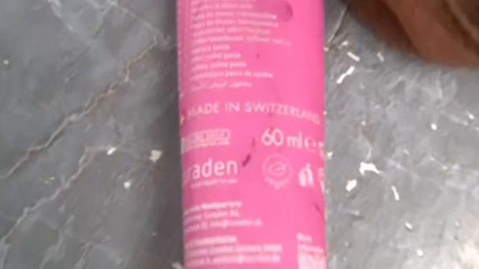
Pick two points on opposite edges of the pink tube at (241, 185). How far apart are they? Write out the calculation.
Real span ≈ 2.9 cm
Edges: (183, 187), (323, 183)
Span in pixels = √((323 − 183)² + (187 − 183)²) = 140 px
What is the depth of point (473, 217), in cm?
12.6
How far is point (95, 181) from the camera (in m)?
0.12
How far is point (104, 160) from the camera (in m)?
0.12
